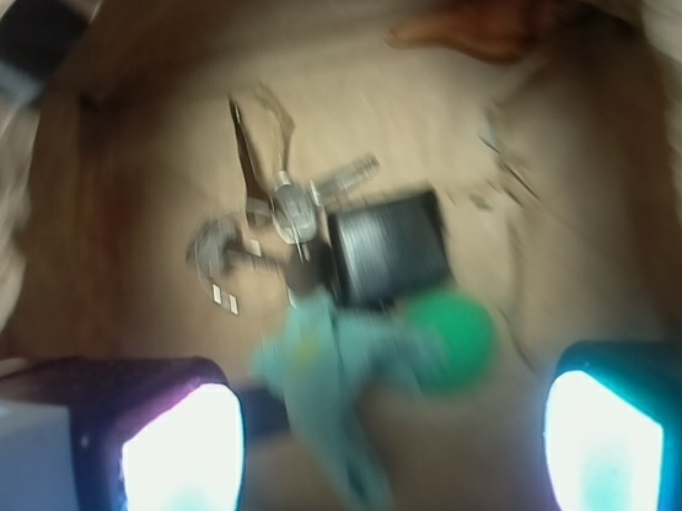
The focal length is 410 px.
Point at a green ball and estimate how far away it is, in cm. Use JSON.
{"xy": [446, 315], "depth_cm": 16.4}
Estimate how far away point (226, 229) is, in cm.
19.4
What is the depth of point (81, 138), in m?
0.190
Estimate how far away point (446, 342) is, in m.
0.154
